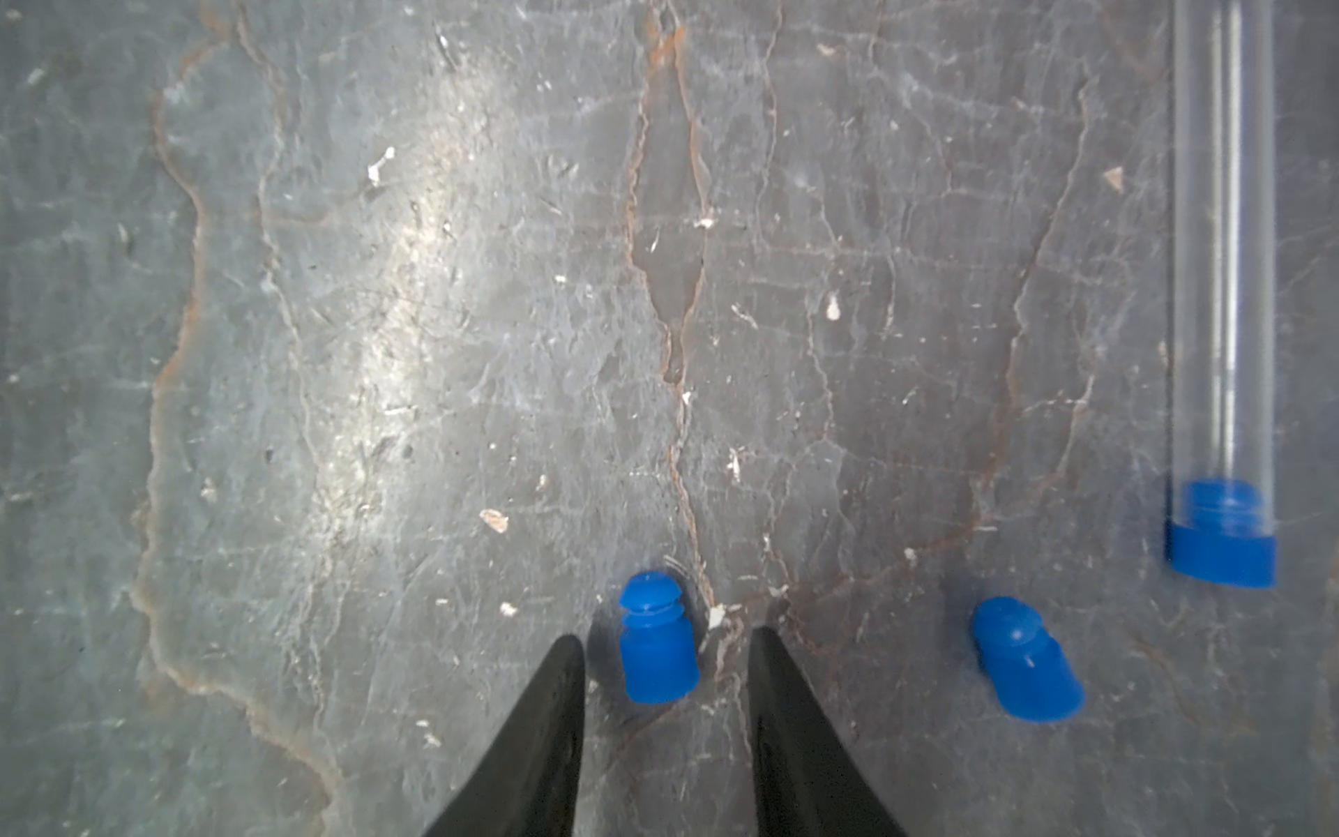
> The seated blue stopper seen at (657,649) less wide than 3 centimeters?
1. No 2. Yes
2
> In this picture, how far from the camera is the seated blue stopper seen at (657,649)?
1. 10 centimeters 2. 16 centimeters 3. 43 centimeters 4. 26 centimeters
1
